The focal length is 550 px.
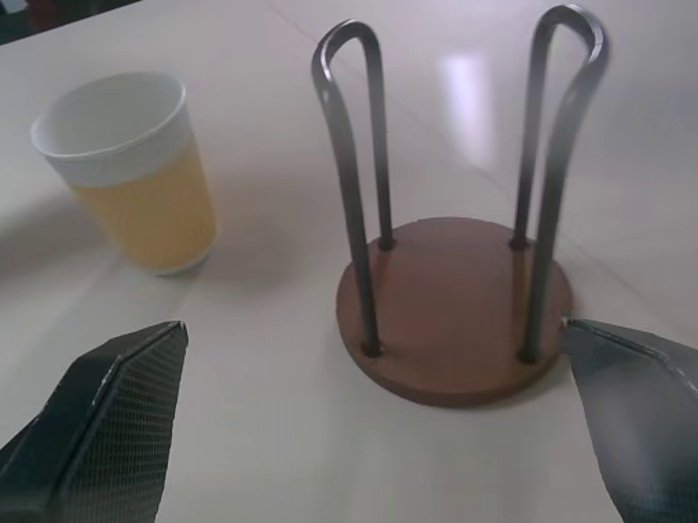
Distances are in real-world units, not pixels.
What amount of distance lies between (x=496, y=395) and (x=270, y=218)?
6.30 inches

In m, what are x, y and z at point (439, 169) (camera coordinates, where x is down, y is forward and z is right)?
(-0.053, 0.323, 0.052)

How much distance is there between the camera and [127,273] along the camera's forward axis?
11.51 inches

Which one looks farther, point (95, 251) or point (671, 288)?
point (95, 251)

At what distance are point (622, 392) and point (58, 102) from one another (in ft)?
0.892

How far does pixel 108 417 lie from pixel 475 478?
160mm

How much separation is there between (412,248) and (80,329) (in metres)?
0.171

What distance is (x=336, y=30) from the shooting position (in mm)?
181

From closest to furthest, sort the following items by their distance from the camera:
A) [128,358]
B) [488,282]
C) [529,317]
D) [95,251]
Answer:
[128,358] < [529,317] < [488,282] < [95,251]

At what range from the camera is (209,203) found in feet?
0.948

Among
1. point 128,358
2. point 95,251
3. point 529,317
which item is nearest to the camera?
point 128,358

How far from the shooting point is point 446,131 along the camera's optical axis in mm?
350

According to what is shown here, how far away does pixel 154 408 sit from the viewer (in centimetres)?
8.2

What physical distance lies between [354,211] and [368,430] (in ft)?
0.290

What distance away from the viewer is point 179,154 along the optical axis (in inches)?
9.93

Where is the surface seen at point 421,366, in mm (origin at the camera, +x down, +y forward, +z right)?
(43, 221, 29)

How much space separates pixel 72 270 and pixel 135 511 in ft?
0.854

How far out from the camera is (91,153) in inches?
9.00

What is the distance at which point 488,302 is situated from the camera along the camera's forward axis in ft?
0.793

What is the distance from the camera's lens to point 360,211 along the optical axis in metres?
0.182

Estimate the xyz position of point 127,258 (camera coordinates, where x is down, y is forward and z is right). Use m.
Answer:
(-0.002, 0.287, -0.118)

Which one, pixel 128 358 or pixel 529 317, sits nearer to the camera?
pixel 128 358
